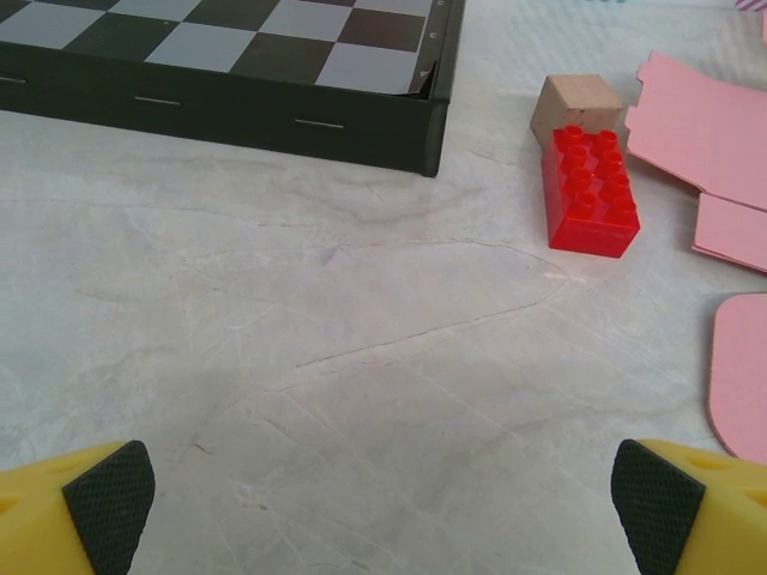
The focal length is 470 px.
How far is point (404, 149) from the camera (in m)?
0.22
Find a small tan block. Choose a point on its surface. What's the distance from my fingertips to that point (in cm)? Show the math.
Where the fingertips would meet: at (380, 467), depth ≈ 9.3 cm
Small tan block: at (579, 108), depth ≈ 22.3 cm
Forward = object depth − fingertip depth = 22.3 − 9.3 = 13.0 cm
Right of the fingertips ≈ 9.6 cm
Down from the fingertips ≈ -12.1 cm
Distance = √(forward² + right² + down²) = √(13.0² + 9.6² + (-12.1)²) = 20.2 cm
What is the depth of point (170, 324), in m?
0.17
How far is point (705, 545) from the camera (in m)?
0.07
